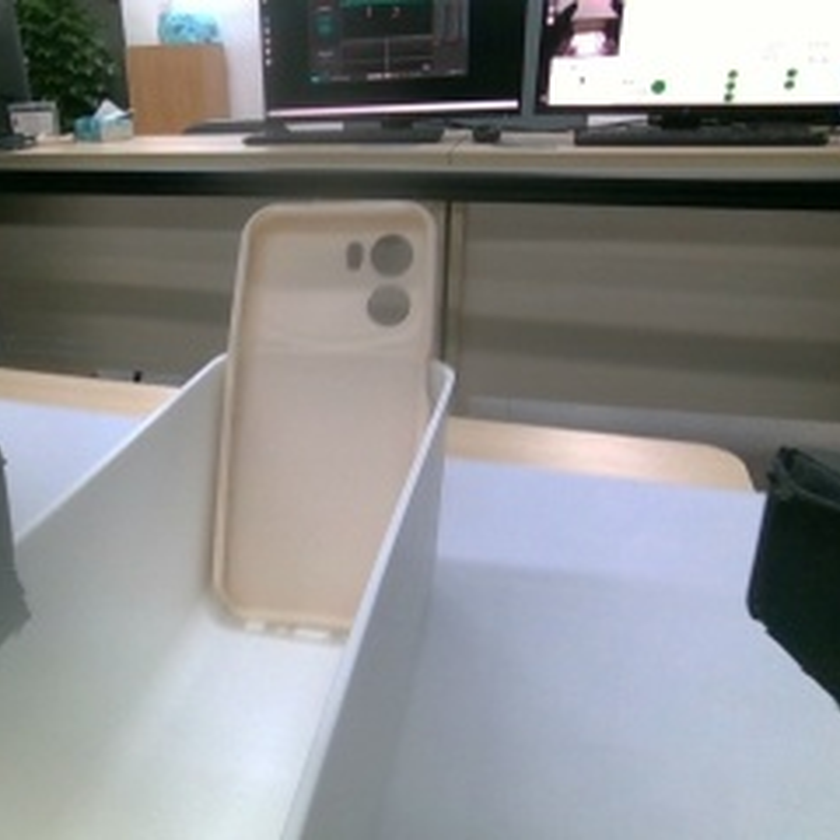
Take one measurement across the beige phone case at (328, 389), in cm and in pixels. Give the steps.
Real size: about 16.9 cm
Edges: (311, 623), (343, 204)
Size in the image = sqrt((343 - 311)^2 + (623 - 204)^2) = 420 px
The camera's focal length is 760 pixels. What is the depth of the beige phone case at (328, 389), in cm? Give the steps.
Depth = focal length * real size / size in the image = 760 * 16.9 / 420 = 30.6 cm
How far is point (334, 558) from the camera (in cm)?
30.2
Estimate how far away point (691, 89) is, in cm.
149.7
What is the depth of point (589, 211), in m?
1.391
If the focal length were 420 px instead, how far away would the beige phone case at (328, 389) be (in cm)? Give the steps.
Depth = focal length * real size / size in the image = 420 * 16.9 / 420 = 16.9 cm
